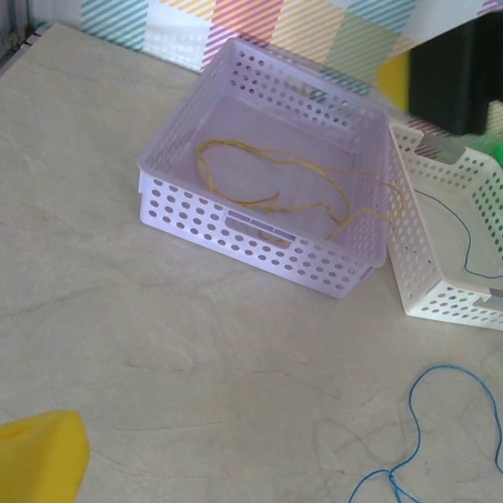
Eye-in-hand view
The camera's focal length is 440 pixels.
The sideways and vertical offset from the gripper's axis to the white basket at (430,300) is 14.4 cm to the right and 17.4 cm down.
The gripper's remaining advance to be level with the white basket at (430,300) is 35.4 cm.
